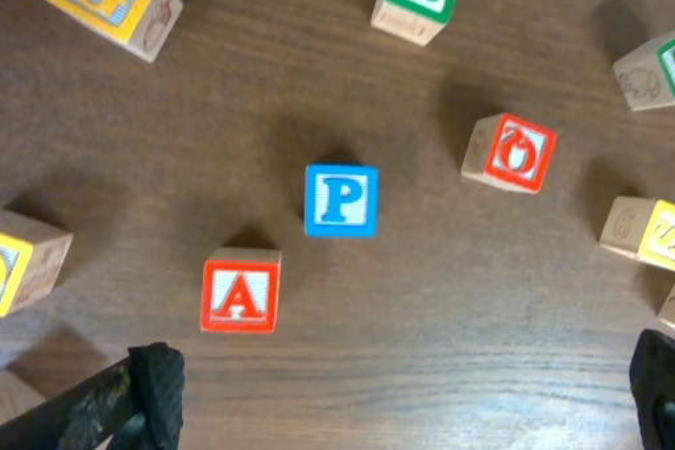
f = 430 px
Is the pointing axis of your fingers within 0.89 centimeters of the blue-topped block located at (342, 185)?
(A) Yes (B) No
B
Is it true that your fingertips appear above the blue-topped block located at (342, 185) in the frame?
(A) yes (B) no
B
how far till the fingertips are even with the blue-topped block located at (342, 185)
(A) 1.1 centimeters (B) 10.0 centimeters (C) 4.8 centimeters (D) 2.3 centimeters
B
